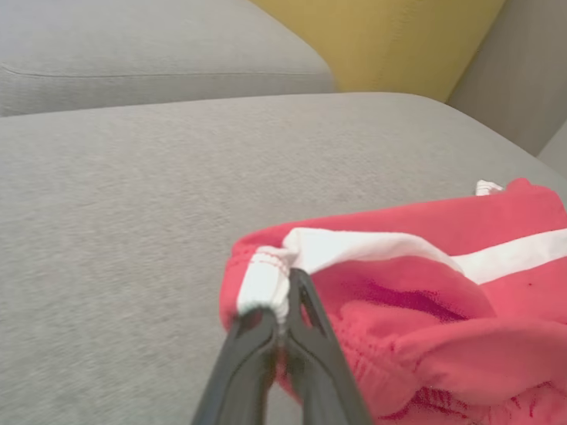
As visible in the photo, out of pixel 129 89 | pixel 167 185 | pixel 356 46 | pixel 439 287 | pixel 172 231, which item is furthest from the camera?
pixel 356 46

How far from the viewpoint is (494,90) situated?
85.2cm

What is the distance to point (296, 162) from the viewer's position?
1.037ft

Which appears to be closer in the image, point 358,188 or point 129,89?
point 358,188

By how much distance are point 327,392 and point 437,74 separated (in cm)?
85.3

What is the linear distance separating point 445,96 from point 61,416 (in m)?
0.940

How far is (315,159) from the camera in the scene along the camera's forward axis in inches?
12.93

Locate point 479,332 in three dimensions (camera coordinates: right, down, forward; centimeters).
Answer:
(6.4, 3.9, 11.9)

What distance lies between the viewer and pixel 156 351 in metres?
0.162

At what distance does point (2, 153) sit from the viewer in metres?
0.240

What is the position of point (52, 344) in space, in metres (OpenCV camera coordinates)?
(-0.098, 0.055, 0.152)

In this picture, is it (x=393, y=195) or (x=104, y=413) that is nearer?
(x=104, y=413)

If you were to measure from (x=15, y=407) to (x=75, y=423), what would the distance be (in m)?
0.023

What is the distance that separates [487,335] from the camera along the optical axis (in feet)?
0.397

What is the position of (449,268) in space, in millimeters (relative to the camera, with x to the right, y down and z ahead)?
(62, 21, 139)

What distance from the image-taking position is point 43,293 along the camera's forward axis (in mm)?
168

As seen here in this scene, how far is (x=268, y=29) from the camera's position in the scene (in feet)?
2.311

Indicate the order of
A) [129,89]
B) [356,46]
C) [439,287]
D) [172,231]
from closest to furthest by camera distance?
1. [439,287]
2. [172,231]
3. [129,89]
4. [356,46]

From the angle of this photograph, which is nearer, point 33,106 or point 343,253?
point 343,253

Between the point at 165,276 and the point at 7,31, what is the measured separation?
0.442 m

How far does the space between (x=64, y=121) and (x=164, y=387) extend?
0.750 feet

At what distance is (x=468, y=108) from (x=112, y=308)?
0.933 metres

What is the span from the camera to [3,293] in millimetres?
163
